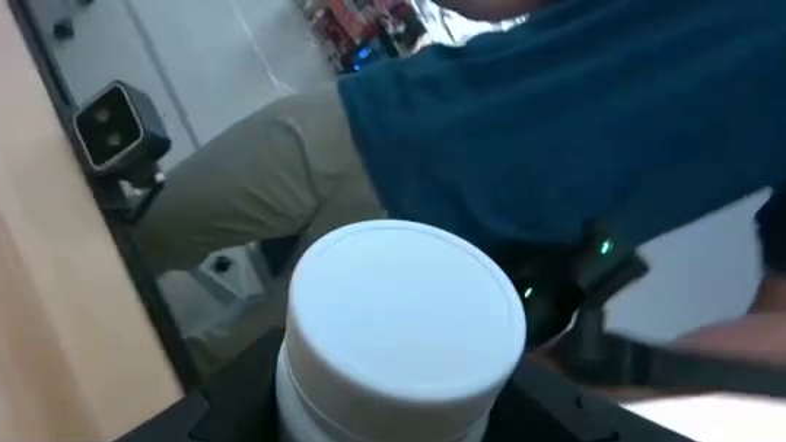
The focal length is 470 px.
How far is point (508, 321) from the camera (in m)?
0.074
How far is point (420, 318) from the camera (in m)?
0.073
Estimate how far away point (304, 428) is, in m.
0.077
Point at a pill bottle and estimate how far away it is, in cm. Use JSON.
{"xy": [400, 363], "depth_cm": 6.8}
